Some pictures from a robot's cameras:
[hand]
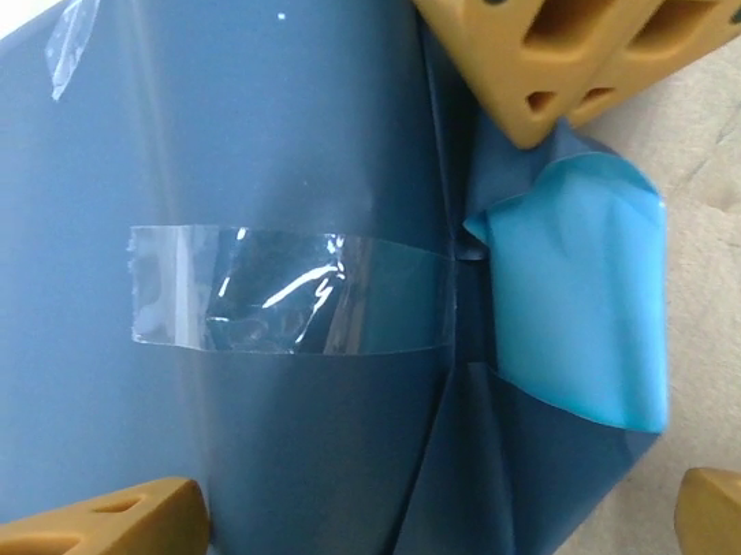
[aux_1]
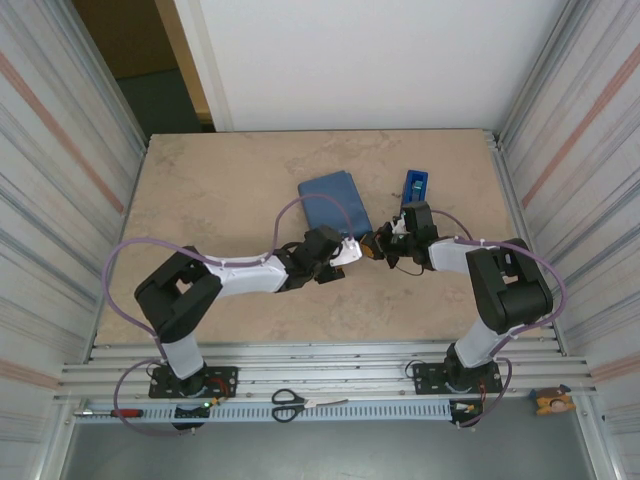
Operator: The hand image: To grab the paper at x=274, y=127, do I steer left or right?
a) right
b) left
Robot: b
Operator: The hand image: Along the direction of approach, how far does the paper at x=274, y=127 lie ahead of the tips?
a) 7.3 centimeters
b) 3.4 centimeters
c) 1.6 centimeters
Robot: c
